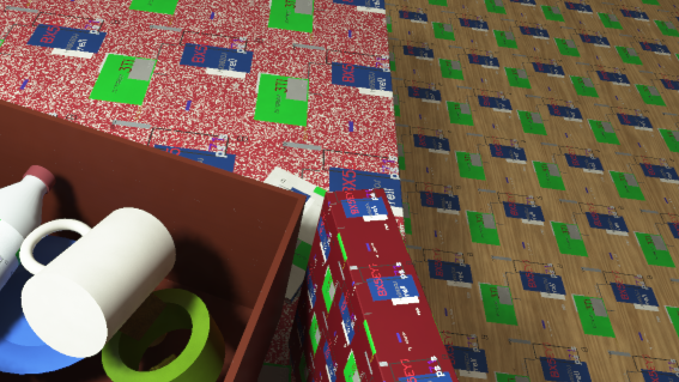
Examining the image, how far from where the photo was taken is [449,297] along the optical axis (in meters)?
1.775

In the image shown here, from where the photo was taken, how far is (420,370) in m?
0.419

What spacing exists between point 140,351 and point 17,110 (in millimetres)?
275

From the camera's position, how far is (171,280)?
727 mm

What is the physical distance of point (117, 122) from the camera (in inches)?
35.13

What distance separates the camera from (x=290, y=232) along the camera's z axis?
1.760 feet

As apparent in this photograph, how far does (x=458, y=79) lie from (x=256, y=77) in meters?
1.608

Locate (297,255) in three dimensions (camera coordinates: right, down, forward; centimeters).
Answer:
(-5.4, 8.3, 77.8)

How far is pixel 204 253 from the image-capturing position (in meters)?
0.668

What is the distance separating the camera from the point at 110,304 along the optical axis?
444mm

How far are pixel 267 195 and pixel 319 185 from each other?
31.2cm

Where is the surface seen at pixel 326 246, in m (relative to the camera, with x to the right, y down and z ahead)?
(-0.012, 0.047, 0.520)

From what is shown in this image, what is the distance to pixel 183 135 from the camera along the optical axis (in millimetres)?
899
